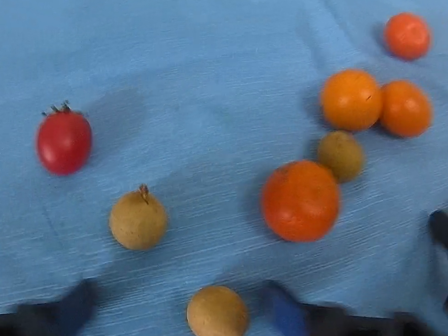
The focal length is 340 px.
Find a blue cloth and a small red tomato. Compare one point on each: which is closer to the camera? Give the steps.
Blue cloth: pixel (196, 74), depth ~ 18.5 cm
Small red tomato: pixel (64, 132), depth ~ 15.3 cm
Comparison: 15.3 < 18.5
Answer: small red tomato
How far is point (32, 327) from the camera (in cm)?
8.2
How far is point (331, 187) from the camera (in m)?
0.141
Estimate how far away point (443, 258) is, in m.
0.149
